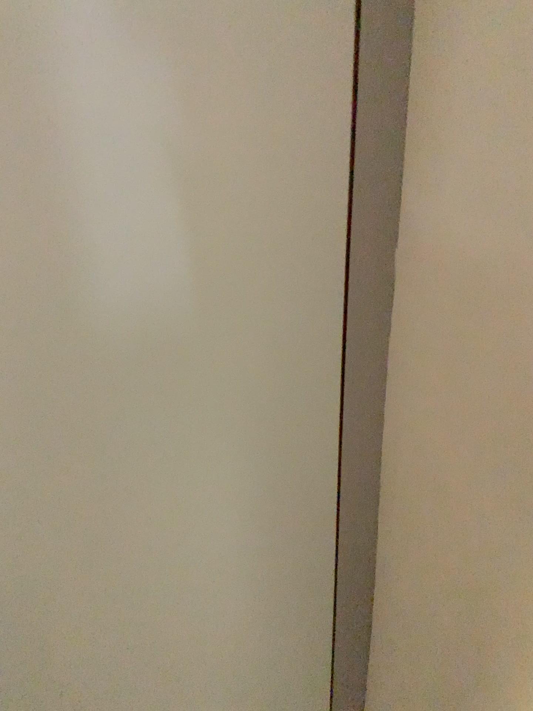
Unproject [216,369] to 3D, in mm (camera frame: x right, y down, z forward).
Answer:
(-47, 21, 564)

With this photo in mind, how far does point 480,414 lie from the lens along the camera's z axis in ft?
1.40

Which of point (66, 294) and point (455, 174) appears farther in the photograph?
point (66, 294)

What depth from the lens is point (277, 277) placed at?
541 millimetres

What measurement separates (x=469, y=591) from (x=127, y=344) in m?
0.35

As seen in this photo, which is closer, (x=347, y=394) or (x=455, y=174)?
(x=455, y=174)

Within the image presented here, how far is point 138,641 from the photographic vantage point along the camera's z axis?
68cm

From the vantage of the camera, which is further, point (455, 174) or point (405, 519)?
point (405, 519)

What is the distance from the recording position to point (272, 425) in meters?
0.61

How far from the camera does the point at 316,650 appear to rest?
77cm

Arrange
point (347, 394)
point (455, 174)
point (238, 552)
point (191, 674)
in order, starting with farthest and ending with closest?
1. point (191, 674)
2. point (238, 552)
3. point (347, 394)
4. point (455, 174)

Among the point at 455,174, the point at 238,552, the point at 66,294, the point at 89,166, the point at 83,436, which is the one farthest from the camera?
the point at 238,552

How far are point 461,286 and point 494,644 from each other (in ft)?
0.86

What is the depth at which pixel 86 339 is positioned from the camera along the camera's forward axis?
52cm

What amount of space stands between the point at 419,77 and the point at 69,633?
2.15ft

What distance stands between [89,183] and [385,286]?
0.28 meters

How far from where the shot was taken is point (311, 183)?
513 millimetres

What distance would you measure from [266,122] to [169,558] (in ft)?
1.49

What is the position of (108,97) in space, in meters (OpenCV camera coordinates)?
(-0.12, -0.19, 0.45)

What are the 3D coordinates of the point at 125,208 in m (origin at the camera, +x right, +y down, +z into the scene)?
(-0.12, -0.11, 0.48)

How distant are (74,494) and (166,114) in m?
0.37

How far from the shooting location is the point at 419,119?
485 mm

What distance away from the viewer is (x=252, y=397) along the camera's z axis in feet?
1.92
